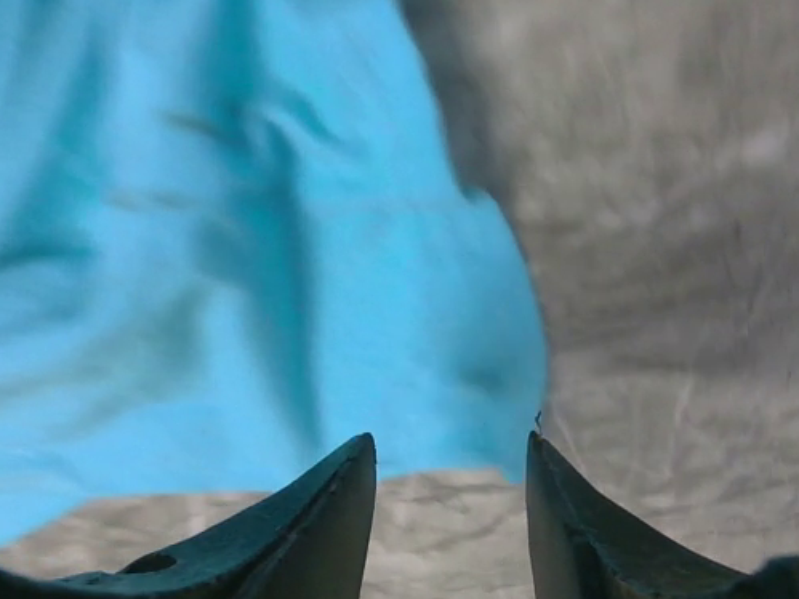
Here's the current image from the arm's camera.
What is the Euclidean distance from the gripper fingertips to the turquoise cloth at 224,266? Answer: roughly 8.3 cm
